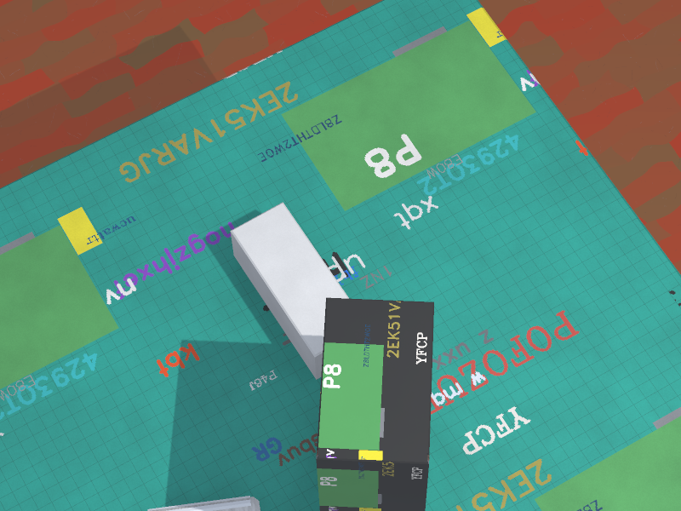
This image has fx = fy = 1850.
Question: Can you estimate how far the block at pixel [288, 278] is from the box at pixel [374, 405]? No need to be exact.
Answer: Looks like 0.20 m.

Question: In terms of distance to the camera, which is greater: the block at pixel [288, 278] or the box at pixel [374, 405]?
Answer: Farther: the block

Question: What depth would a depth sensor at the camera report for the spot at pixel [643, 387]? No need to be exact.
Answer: Roughly 1.19 m.

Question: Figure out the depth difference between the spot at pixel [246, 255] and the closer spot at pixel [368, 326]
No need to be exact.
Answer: Roughly 0.17 m.

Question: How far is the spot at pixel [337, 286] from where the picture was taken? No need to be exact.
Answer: 1.18 m from the camera.

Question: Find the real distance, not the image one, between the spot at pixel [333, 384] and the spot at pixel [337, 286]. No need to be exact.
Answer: About 0.18 m, straight-line.

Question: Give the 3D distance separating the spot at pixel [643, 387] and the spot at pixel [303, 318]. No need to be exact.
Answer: About 0.22 m, straight-line.

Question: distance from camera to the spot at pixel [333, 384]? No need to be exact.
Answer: Its depth is about 1.01 m.

